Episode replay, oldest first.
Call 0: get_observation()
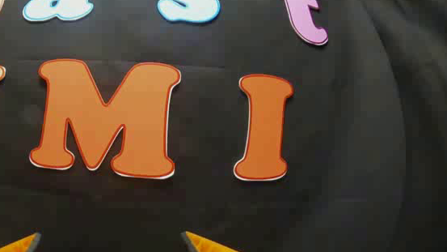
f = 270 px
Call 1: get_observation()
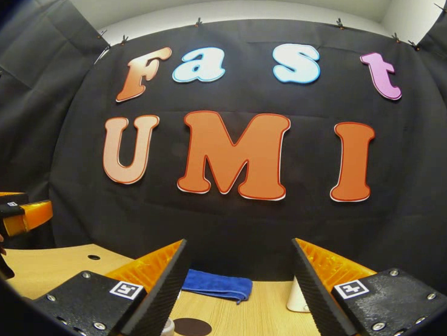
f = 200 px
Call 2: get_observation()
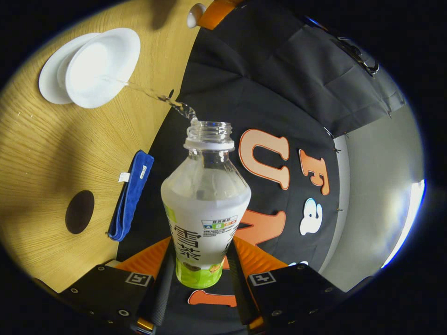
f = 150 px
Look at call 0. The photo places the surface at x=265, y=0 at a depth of 738 millimeters.
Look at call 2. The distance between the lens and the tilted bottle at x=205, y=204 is 66 millimeters.
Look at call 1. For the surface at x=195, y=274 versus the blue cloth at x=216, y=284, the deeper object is the surface at x=195, y=274.
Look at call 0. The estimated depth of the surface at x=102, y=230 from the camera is 482 millimeters.
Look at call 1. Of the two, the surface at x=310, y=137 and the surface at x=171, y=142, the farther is the surface at x=171, y=142.
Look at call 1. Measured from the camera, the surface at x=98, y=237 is 665 millimeters away.
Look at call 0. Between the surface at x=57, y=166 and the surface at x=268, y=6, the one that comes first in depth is the surface at x=57, y=166.
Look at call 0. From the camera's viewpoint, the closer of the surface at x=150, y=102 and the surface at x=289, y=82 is the surface at x=150, y=102.
